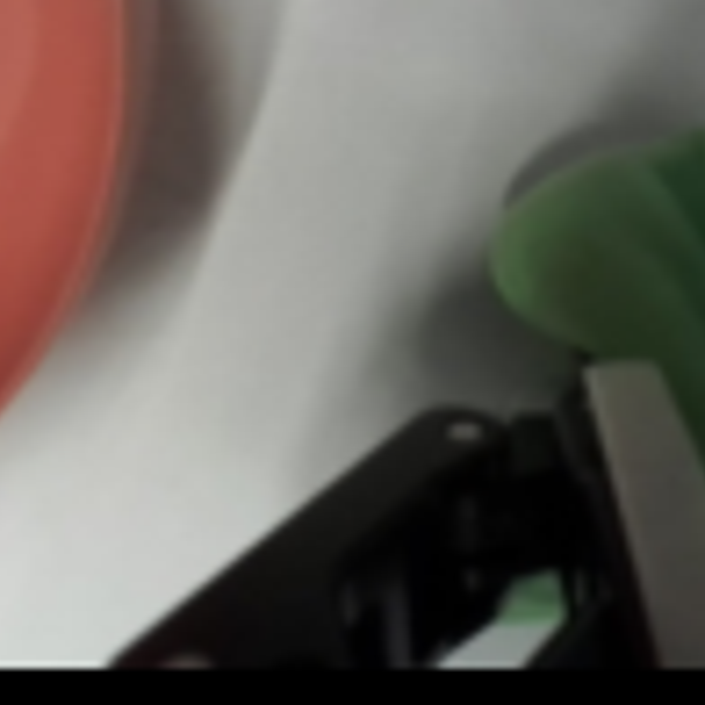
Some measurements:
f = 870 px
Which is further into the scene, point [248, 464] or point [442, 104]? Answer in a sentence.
The farther one is point [248, 464].
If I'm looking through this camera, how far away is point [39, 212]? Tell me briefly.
About 16.7 cm from the camera.
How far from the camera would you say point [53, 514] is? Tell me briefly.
Roughly 20.7 cm.
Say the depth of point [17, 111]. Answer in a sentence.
It's about 17.5 cm away.
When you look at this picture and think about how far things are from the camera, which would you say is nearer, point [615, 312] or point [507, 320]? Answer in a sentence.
Point [615, 312] is closer to the camera.
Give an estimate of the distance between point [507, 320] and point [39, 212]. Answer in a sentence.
My estimate is 9.1 cm.
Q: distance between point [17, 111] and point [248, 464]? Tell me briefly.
Looks like 8.5 cm.
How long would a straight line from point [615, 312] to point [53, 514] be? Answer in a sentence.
The distance is about 13.3 cm.
